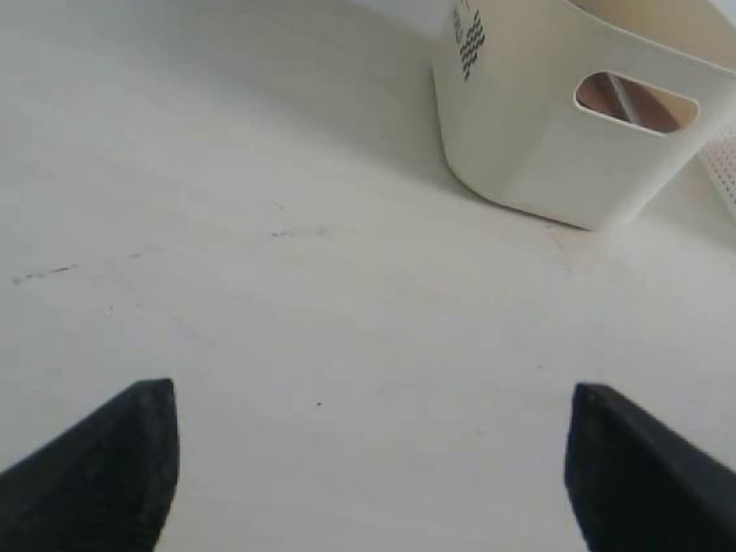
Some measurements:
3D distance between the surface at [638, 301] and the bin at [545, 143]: 12.6 centimetres.
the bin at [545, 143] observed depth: 40.7 centimetres.
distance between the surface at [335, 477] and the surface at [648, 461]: 19.8 centimetres.
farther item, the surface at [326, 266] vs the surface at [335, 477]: The surface at [326, 266].
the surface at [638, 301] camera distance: 43.4 centimetres.
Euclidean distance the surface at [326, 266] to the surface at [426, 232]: 8.3 centimetres.
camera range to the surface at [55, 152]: 34.8 centimetres.
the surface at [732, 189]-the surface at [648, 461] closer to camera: The surface at [648, 461].
